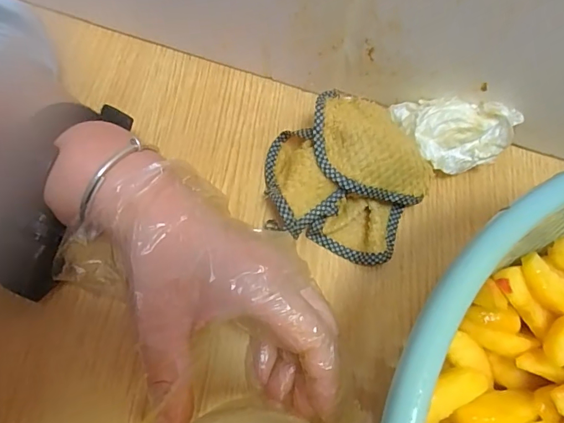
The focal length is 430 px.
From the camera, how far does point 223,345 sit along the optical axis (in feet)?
0.845

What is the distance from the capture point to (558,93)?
0.270 meters

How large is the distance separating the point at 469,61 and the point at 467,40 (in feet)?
0.054

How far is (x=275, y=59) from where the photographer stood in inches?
12.71

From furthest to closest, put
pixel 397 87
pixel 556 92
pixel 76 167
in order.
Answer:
pixel 397 87
pixel 556 92
pixel 76 167

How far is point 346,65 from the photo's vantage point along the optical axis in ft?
0.995

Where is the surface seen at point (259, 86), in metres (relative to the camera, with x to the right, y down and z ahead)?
(-0.017, -0.096, 0.333)

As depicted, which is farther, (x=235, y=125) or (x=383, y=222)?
(x=235, y=125)

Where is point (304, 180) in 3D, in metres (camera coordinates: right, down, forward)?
(0.014, -0.019, 0.270)

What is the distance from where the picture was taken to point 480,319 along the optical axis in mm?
224

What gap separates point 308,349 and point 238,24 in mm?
234

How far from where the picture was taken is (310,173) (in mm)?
270

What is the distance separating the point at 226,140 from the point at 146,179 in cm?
9.9

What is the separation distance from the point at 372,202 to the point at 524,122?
119 millimetres

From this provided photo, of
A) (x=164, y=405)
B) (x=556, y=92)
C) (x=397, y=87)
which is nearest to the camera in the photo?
(x=164, y=405)

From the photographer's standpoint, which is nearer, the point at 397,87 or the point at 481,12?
the point at 481,12

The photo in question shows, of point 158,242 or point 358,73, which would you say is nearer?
point 158,242

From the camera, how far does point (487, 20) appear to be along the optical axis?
9.49 inches

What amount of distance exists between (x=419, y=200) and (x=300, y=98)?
0.117m

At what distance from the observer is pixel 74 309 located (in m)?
0.269

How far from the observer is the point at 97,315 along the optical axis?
0.268m

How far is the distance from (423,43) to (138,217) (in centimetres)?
20.0

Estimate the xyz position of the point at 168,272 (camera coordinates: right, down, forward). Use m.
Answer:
(-0.054, 0.029, 0.206)
